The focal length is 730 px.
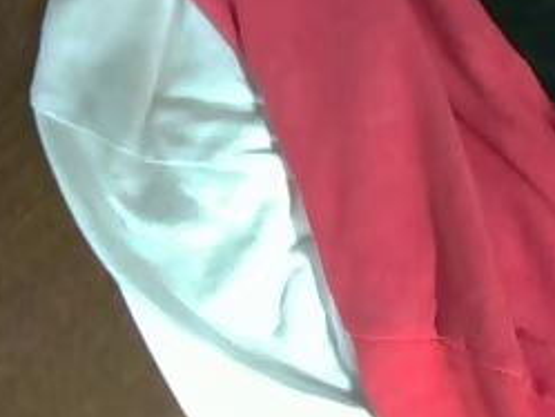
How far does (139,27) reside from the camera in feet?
0.792

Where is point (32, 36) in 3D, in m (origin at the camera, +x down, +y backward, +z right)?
(-0.057, -0.257, -0.080)

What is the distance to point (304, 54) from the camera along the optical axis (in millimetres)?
222

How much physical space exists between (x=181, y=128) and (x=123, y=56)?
2.9cm

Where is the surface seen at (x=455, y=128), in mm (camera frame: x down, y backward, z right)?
(-23, -209, 53)

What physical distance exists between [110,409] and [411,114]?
0.150 meters

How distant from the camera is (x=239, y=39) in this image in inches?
9.22

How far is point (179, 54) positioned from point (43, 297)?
0.325 ft

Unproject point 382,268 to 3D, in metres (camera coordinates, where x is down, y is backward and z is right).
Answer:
(0.018, -0.218, 0.032)

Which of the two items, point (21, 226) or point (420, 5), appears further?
point (21, 226)

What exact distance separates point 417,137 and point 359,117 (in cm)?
1.8

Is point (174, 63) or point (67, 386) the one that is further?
point (67, 386)

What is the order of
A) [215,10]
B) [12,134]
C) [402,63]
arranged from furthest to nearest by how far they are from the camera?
1. [12,134]
2. [215,10]
3. [402,63]

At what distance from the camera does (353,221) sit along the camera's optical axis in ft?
0.723

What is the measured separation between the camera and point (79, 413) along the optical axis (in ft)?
0.879

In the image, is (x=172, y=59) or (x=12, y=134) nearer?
(x=172, y=59)

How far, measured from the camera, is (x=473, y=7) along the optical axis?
213 mm

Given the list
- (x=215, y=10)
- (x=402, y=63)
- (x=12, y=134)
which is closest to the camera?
(x=402, y=63)

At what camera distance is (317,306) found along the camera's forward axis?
0.783 ft

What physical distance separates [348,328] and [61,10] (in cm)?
13.7

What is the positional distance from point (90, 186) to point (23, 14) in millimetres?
63

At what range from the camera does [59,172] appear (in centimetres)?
24.6

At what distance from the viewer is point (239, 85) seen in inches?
9.38
